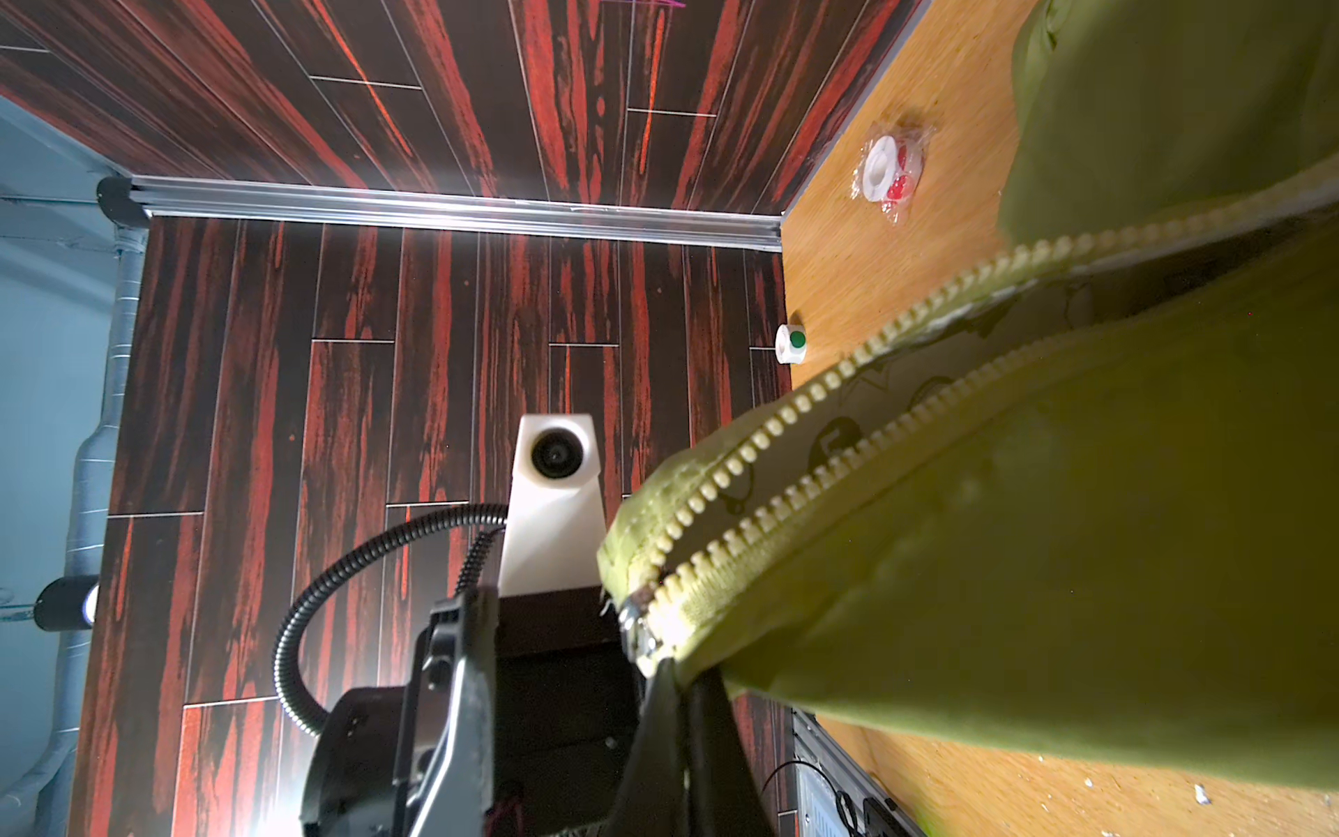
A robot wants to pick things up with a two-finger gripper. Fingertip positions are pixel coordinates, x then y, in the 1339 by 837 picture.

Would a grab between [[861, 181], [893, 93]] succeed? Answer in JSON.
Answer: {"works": false, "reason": "off_balance"}

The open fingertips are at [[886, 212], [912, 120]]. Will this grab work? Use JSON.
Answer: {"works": true}

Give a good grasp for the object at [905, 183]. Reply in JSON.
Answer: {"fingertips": [[880, 211], [914, 116]]}

